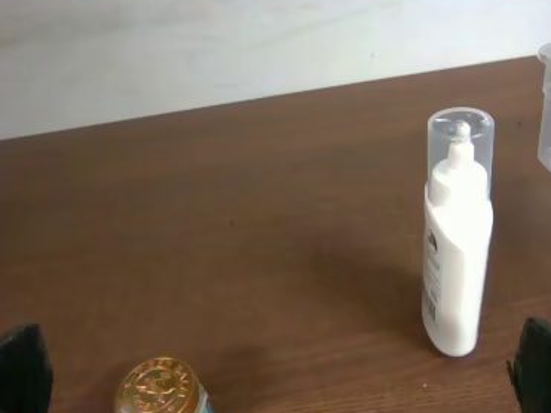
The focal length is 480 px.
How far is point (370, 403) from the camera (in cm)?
26.0
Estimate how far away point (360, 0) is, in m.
0.57
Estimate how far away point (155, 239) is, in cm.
40.7
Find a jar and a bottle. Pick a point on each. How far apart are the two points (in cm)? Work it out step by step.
Jar: pixel (161, 400), depth ~ 22.0 cm
Bottle: pixel (458, 210), depth ~ 22.5 cm
Offset across the image ~ 16.3 cm
Depth offset = 22.5 - 22.0 = 0.5 cm
Straight-line distance = sqrt(offset across the image**2 + depth offset**2) = sqrt(16.3**2 + 0.5**2) = 16.3 cm
